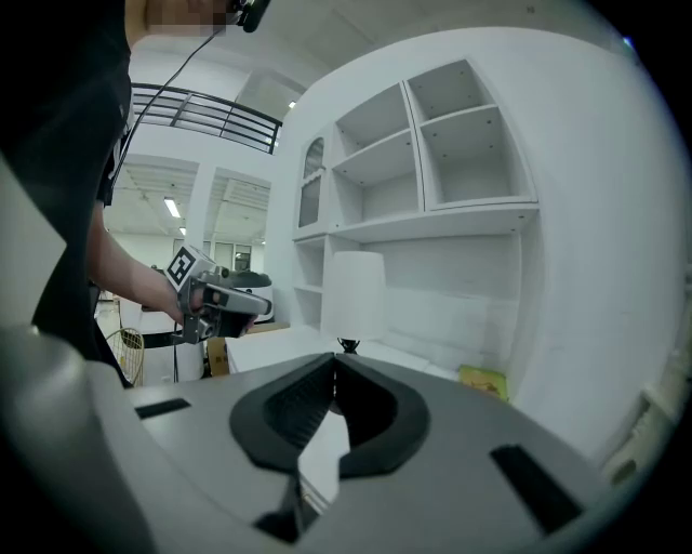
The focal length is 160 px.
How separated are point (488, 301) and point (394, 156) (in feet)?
2.21

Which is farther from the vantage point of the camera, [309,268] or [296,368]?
[309,268]

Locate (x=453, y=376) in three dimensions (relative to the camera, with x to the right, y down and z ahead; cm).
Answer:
(38.4, 35.1, 45.1)

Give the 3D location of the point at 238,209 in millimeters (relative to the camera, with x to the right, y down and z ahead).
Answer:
(-2114, -1329, 2849)

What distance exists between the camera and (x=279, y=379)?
2.81 inches

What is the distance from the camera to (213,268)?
0.25m

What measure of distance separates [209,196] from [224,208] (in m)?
1.69

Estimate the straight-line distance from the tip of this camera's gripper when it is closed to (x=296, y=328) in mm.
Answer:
860

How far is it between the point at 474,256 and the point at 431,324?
0.31m

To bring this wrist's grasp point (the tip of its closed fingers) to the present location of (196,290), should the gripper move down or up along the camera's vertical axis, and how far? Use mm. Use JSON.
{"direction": "up", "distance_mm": 28}

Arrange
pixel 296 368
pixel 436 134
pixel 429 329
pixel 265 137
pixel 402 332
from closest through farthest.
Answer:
pixel 296 368, pixel 436 134, pixel 429 329, pixel 402 332, pixel 265 137

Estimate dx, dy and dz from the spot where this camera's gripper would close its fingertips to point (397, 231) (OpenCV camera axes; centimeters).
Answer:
(21.2, -21.9, 48.2)

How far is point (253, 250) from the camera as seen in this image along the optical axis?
12.203 feet

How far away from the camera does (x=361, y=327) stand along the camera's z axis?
0.988 feet

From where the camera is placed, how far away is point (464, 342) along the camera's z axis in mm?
503

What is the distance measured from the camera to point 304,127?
4.603ft

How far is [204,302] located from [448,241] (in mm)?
762

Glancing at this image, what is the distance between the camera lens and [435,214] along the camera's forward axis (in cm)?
38.9

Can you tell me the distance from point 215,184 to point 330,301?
3.04 meters

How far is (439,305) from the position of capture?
1.935ft

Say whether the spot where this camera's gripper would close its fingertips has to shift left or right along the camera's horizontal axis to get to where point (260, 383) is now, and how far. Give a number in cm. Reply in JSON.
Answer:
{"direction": "left", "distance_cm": 3.3}

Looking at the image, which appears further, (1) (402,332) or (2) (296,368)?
(1) (402,332)

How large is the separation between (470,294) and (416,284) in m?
0.22

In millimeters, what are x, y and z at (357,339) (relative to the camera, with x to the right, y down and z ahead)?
(27, 123, 300)

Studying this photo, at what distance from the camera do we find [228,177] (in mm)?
1775

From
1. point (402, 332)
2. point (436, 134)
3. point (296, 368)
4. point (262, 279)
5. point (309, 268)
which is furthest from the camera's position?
point (262, 279)

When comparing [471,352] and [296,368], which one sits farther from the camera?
[471,352]
